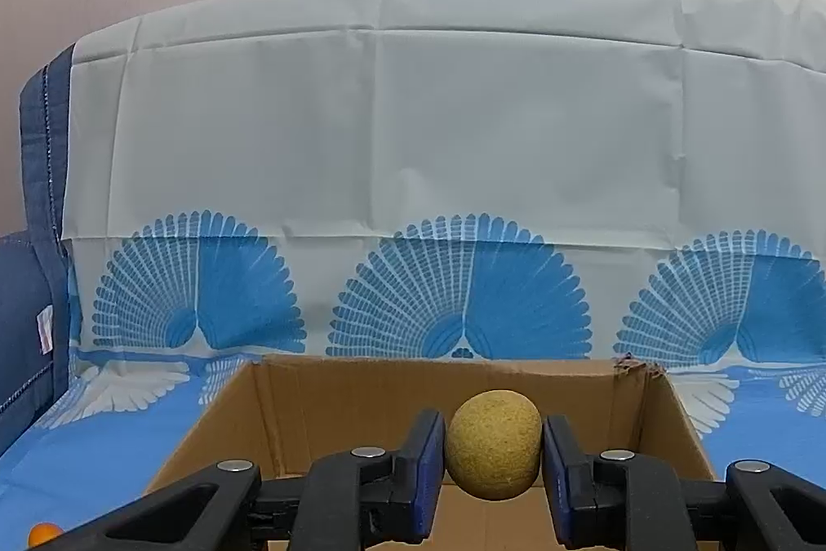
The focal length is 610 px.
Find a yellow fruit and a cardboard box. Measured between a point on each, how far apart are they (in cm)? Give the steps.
Yellow fruit: at (493, 437), depth ≈ 12.8 cm
Cardboard box: at (285, 412), depth ≈ 41.4 cm
Gap across the image ≈ 16.0 cm
Depth gap = 41.4 - 12.8 = 28.6 cm
Distance = √(gap across the image² + depth gap²) = √(16.0² + 28.6²) = 32.8 cm
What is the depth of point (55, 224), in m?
0.606
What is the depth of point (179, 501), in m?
0.079
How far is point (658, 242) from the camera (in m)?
0.622
